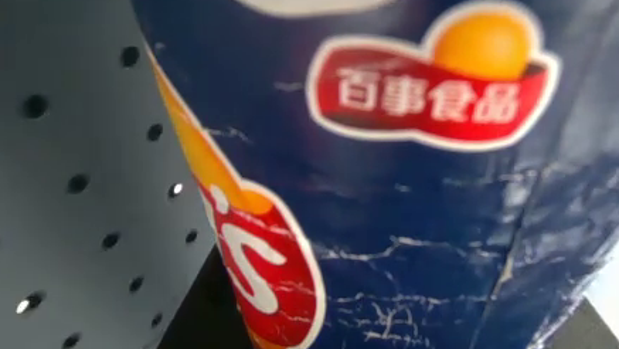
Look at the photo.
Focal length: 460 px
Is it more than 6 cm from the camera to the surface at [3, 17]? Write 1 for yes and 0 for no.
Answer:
1
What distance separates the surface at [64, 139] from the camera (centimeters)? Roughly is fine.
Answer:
11
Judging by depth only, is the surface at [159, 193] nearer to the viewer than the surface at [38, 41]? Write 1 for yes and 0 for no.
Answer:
0
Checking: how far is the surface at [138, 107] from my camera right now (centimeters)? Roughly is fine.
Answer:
12
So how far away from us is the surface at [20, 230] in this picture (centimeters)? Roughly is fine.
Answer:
11
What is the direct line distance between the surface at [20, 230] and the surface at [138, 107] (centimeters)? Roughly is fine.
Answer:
4
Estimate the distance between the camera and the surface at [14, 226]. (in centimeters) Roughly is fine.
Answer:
11
